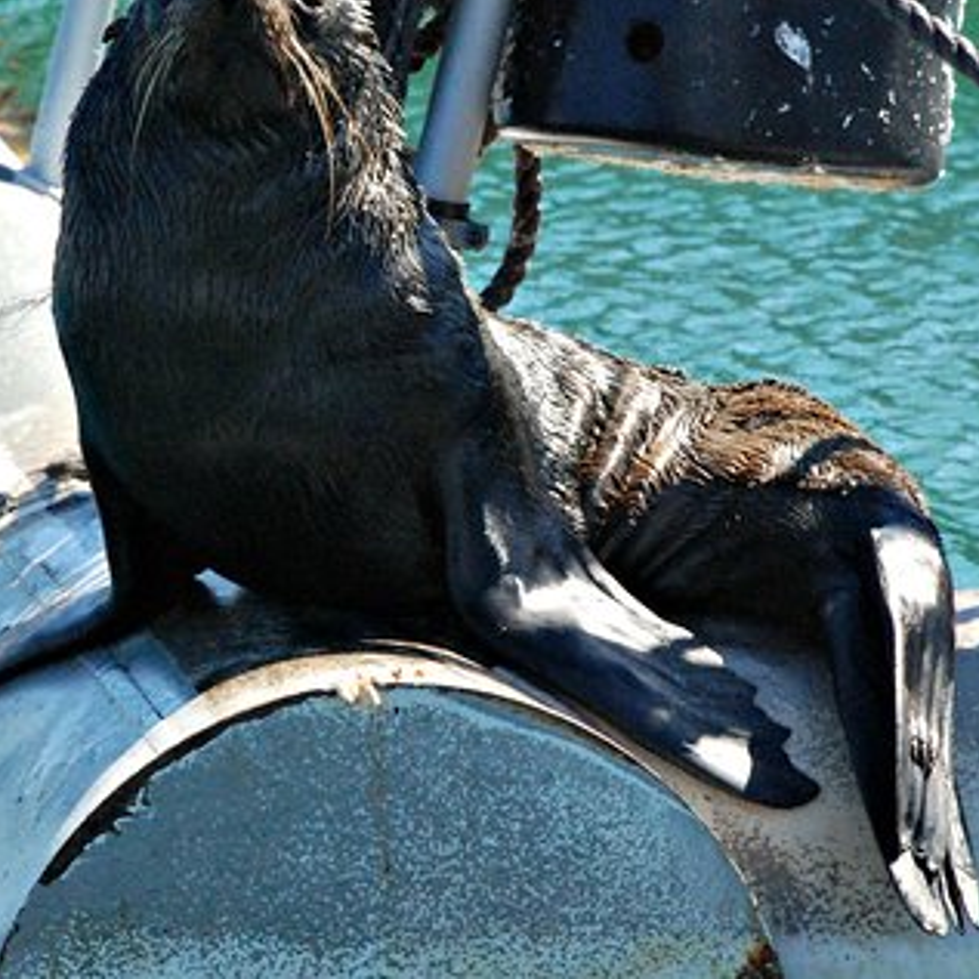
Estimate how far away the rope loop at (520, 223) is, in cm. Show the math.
Edges: (534, 151), (496, 311)
True span ≈ 24.8 cm
Span in the image = √((534 - 496)² + (311 - 151)²) = 164 px
Focal length ≈ 7060 px
Depth = focal length × true span / span in the image = 7060 × 24.8 / 164 = 1067.6 cm
